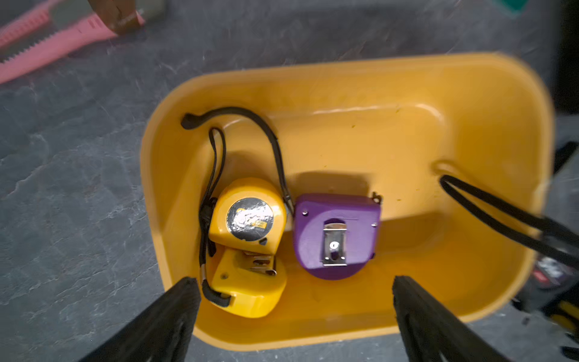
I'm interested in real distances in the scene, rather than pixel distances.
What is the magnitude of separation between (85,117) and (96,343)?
8.08 inches

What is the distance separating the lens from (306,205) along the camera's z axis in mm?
165

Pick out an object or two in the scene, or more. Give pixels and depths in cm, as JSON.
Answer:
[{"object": "box", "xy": [407, 141], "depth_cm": 18.8}, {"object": "purple tape", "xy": [335, 235], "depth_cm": 16.5}]

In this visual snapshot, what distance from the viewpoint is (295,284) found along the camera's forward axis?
17.6 centimetres

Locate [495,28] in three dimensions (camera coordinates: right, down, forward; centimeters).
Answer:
(18.1, -12.3, 17.9)

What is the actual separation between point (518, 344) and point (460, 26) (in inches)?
13.16

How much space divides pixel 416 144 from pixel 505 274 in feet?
0.366

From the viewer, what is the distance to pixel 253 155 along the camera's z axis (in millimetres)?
181

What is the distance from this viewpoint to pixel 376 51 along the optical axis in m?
0.175

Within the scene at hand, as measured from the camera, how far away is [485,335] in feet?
0.756

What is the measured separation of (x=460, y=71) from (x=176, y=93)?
16.8 centimetres

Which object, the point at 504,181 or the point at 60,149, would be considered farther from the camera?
the point at 60,149

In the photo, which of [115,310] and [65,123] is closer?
[65,123]

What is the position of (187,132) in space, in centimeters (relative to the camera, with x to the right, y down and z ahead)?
(-7.2, -2.9, 14.0)

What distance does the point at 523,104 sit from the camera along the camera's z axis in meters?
0.126

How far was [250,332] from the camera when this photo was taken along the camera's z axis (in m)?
0.141

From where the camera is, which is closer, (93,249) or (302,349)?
(93,249)

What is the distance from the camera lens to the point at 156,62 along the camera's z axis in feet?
0.542
